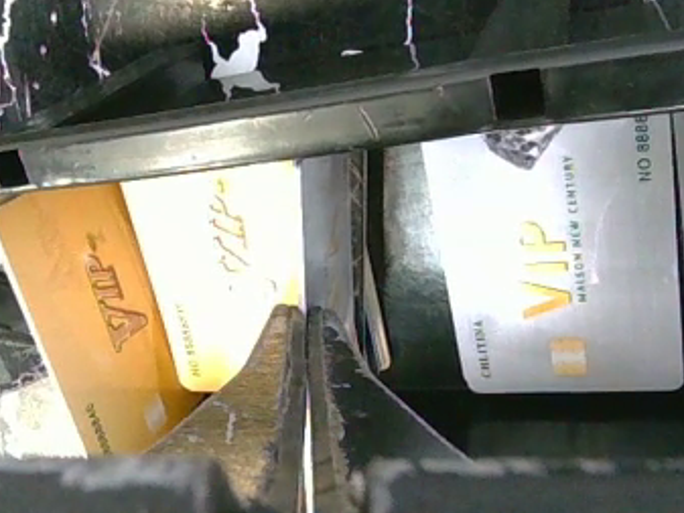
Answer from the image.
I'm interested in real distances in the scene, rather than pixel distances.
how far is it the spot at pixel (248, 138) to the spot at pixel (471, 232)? 76 mm
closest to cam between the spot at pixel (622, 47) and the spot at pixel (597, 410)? The spot at pixel (622, 47)
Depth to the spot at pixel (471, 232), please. 185 mm
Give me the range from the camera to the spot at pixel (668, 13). 171 mm
